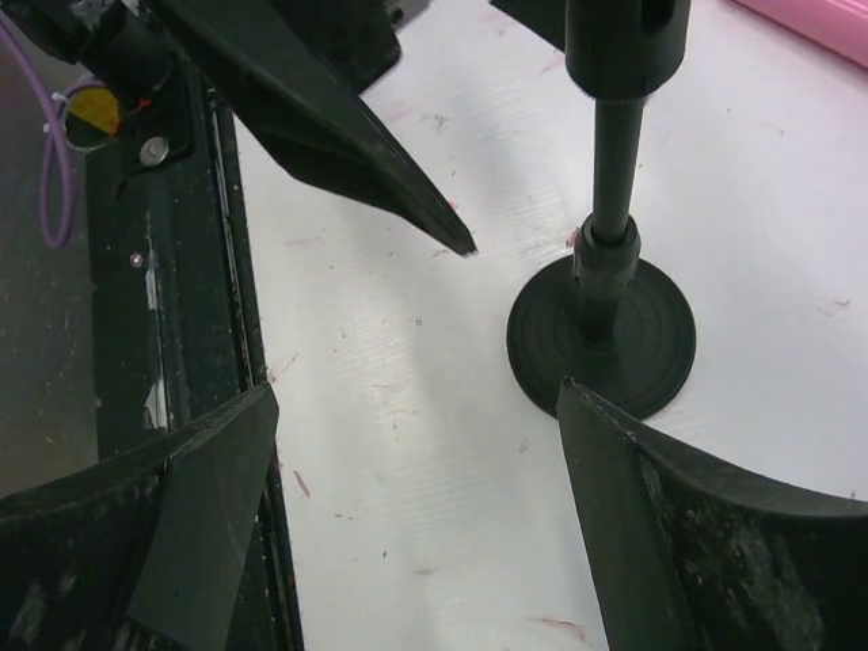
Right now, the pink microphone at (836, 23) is 36.1cm from the gripper tips.
